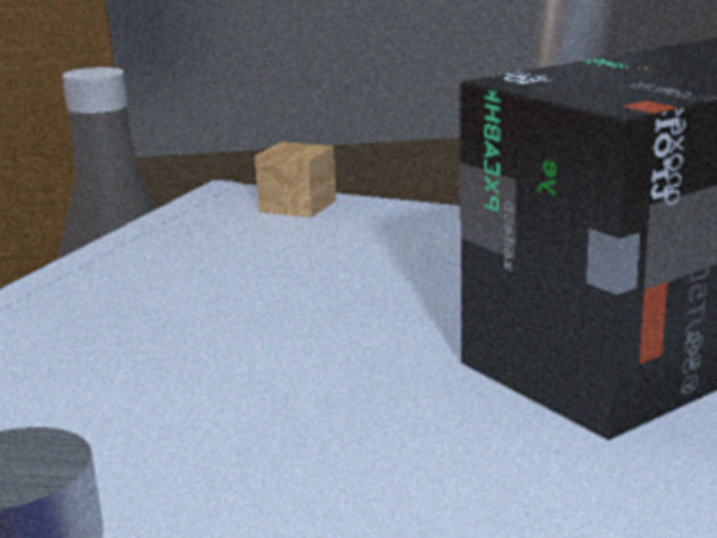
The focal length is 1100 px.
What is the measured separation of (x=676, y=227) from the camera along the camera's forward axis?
1.012 ft

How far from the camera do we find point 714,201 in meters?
0.315

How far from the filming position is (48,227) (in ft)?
7.772

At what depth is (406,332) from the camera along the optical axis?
0.399 metres

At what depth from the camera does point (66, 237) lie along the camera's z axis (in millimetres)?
593

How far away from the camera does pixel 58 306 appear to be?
436mm

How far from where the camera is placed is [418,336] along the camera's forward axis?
1.298ft

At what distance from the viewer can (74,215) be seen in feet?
1.929

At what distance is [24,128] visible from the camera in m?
2.292
